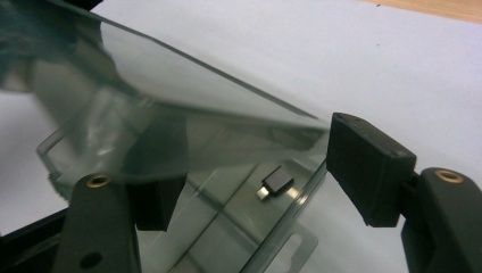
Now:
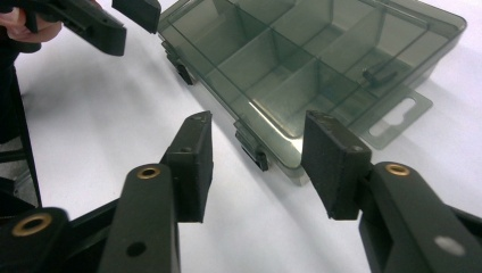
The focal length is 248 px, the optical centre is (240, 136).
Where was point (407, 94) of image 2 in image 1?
[293, 229]
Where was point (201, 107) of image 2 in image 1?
hidden
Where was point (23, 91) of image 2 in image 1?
out of view
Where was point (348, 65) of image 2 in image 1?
[247, 171]
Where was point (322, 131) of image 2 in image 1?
on the gripper
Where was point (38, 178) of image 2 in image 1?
out of view
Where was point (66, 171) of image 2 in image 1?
out of view
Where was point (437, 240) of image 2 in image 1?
on the gripper
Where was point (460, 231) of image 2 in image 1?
on the gripper
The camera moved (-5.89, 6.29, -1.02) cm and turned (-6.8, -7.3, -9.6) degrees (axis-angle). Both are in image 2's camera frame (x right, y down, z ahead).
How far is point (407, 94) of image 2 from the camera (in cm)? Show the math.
Same point in image 1: (293, 229)
Lens distortion: small
Without the rotation = (293, 229) rotated by (6.8, 7.3, 9.6) degrees = (310, 209)
Shift in y = 209 - 94 = 115 px
Pixels from centre = 209 - 136 = 73 px
Depth = (focal length * move down - pixels from centre * move ahead) / shift = (248 * 6.29 - 73 * (-1.02)) / 115 = (1559.92 - (-74.46)) / 115 = 1634.38 / 115 = 14.2 cm
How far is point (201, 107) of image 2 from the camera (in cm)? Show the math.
Same point in image 1: hidden, so can't triangulate
Depth by eye ~ 22.6 cm
